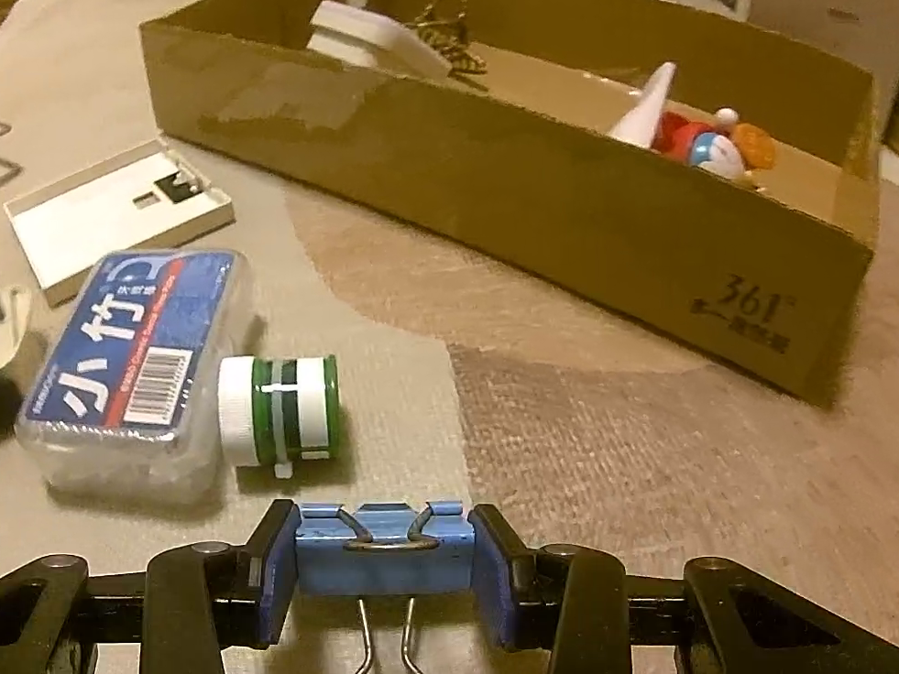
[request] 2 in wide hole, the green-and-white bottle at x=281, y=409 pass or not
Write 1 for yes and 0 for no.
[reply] 1
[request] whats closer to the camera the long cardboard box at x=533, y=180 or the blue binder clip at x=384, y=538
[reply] Pretty sure it's the blue binder clip.
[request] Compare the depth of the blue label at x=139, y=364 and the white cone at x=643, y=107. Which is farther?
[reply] The white cone is more distant.
